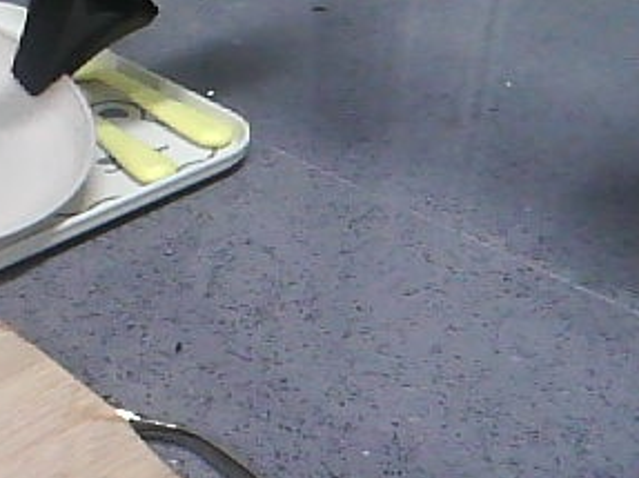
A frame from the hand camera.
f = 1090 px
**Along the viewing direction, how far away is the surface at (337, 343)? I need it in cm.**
I'd say 45.0 centimetres.

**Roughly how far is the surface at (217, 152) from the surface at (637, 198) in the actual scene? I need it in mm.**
Approximately 212 millimetres.

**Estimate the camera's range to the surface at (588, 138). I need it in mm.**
The camera is 616 millimetres from the surface at (588, 138).

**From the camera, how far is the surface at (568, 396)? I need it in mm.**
431 millimetres or so.

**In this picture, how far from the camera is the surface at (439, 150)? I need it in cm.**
Somewhere near 59.8 centimetres.

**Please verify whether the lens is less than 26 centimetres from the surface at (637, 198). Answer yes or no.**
no

